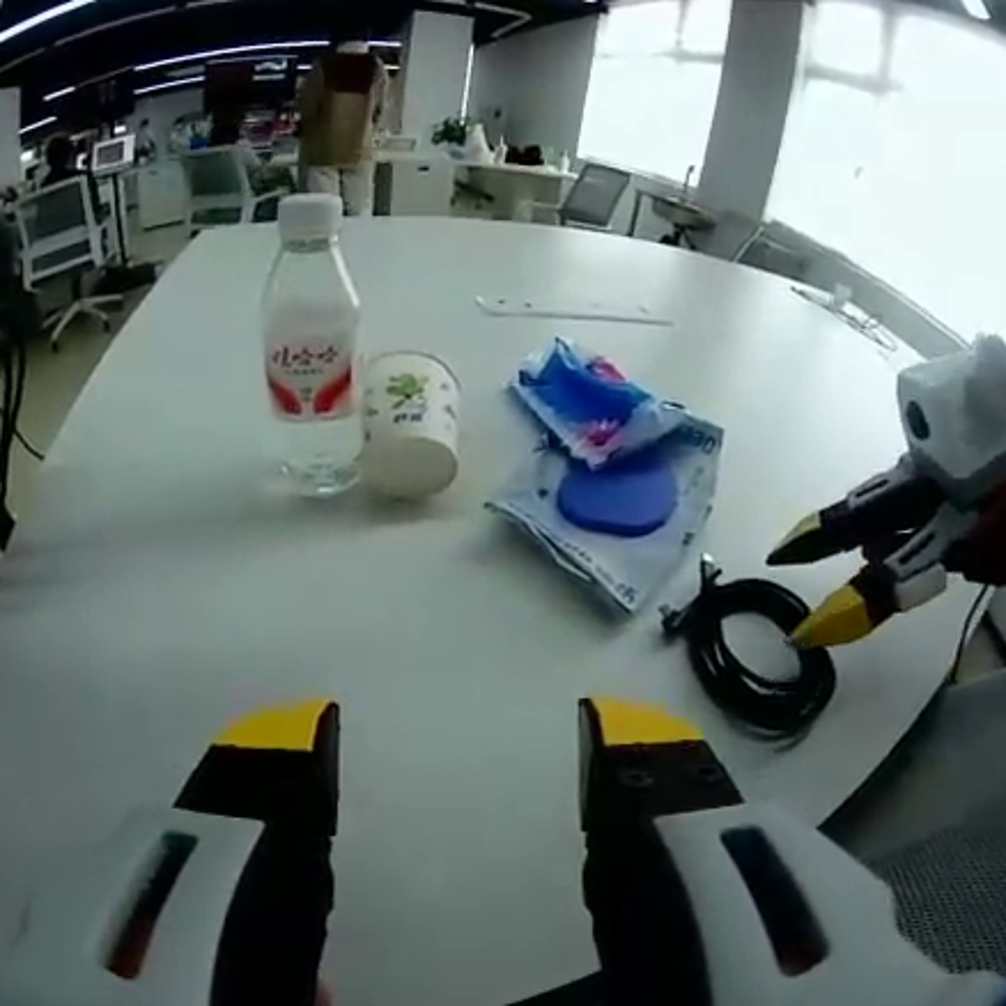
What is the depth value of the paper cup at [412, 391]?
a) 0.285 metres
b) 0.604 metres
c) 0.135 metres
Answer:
a
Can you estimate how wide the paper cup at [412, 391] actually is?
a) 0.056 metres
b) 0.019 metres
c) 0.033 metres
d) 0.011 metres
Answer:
a
